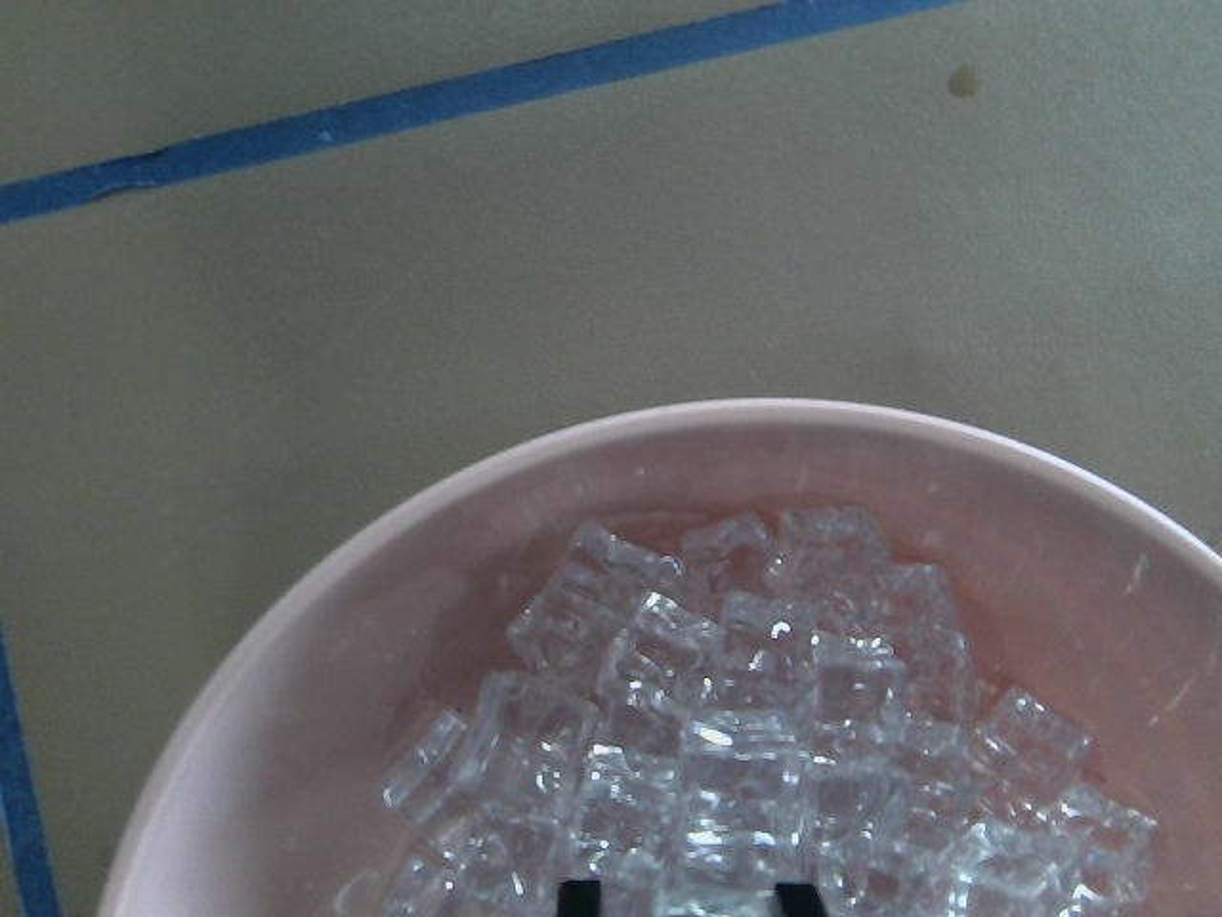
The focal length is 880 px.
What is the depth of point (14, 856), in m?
0.229
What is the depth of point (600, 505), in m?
0.165
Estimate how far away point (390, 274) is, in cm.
22.8
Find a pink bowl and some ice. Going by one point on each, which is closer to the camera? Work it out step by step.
Pink bowl: at (1089, 593), depth: about 15.0 cm
Ice: at (1028, 749), depth: about 18.3 cm
Comparison: 15.0 < 18.3
Closer: pink bowl
